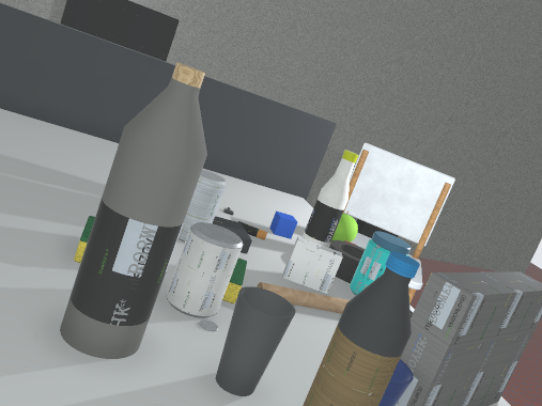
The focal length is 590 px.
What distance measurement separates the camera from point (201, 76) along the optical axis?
0.583 meters

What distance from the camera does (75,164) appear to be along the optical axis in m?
1.242

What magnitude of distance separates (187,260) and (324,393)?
0.275 meters

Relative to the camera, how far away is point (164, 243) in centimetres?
60.2

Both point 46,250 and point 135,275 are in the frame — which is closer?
point 135,275

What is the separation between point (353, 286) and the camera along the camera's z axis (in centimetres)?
109.5

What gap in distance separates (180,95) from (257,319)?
242 millimetres

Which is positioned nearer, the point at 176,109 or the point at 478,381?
the point at 176,109

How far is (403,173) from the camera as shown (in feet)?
8.365

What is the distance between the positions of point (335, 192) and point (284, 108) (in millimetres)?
534

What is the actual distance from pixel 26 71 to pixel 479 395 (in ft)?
4.075

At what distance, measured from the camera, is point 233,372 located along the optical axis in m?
0.634

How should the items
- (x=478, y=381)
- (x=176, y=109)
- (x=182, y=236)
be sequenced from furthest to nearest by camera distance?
(x=182, y=236) > (x=478, y=381) > (x=176, y=109)

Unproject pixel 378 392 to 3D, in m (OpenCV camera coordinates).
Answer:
(0.104, 0.182, 0.565)

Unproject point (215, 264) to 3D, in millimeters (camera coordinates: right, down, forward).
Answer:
(-71, 79, 758)

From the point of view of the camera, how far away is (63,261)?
31.36 inches

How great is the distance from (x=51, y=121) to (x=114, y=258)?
1.028 meters

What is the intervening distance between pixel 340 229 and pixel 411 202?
4.209 ft

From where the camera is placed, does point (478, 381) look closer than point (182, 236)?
Yes

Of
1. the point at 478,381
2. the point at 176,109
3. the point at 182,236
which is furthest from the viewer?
the point at 182,236

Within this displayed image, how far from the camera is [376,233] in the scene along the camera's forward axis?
1.085 m

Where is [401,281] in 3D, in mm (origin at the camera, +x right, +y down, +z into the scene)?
(123, 74, 553)

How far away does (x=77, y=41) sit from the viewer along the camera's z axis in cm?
145.3
